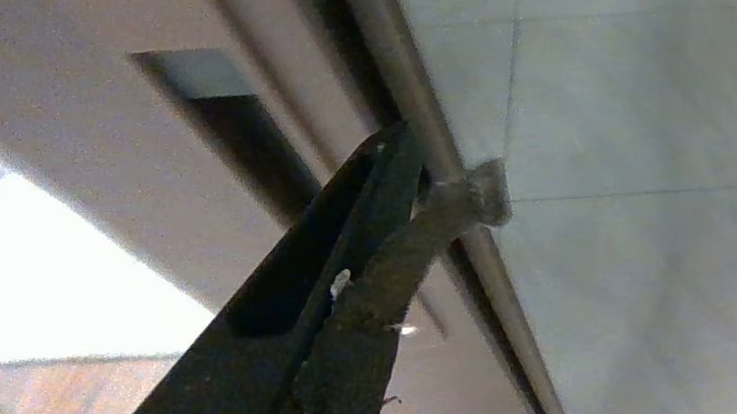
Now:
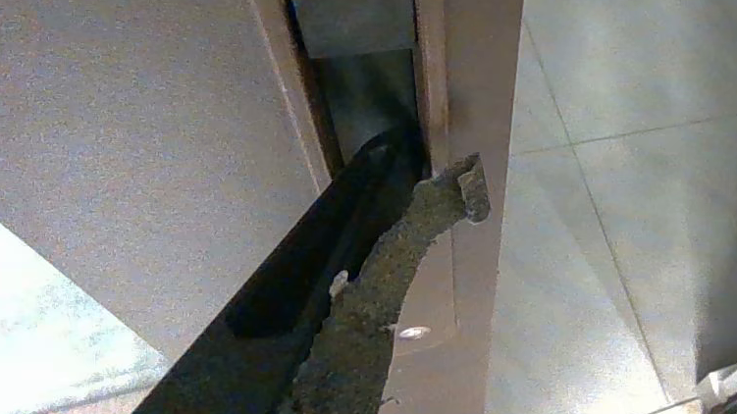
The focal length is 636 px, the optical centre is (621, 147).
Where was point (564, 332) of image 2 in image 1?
out of view
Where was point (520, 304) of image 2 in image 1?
[698, 336]
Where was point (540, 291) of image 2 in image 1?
[720, 327]
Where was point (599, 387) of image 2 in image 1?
out of view
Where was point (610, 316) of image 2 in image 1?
out of view
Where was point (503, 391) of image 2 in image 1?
out of view
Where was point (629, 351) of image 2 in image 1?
out of view
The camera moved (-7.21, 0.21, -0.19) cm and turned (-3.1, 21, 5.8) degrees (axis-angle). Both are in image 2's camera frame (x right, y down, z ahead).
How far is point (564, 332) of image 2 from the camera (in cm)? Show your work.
In image 1: out of view, so can't triangulate
Estimated depth ~ 117.1 cm
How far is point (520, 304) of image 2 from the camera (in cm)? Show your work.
In image 1: (698, 336)
Lens distortion: small
With the camera's turn undone = (698, 336) rotated by (3.1, -21, -5.8) degrees = (480, 305)
Shift in x = 480 - 520 = -40 px
Pixels from centre = 480 - 621 = -141 px
Depth = (focal length * move right - pixels from centre * move ahead) / shift = (636 * (-7.21) - (-141) * (-0.19)) / (-40) = (-4585.56 - 26.79) / (-40) = -4612.35 / (-40) = 115.3 cm
